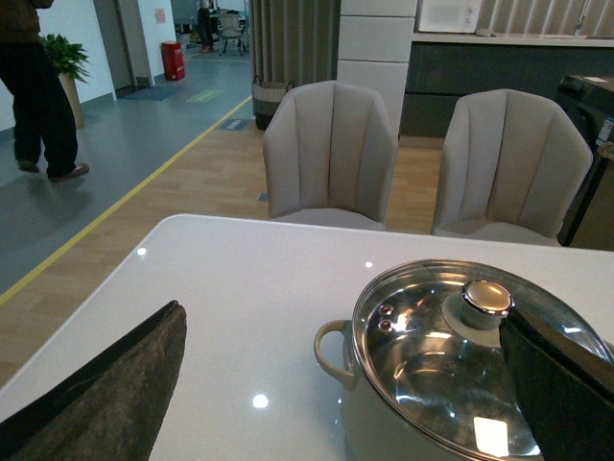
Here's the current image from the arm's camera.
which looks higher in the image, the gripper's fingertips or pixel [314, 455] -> the gripper's fingertips
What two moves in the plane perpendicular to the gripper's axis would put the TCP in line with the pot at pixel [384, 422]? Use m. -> right 0.056 metres and down 0.223 metres
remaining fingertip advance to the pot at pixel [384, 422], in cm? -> about 12.1 centimetres
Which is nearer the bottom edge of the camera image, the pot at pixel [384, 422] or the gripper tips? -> the pot at pixel [384, 422]
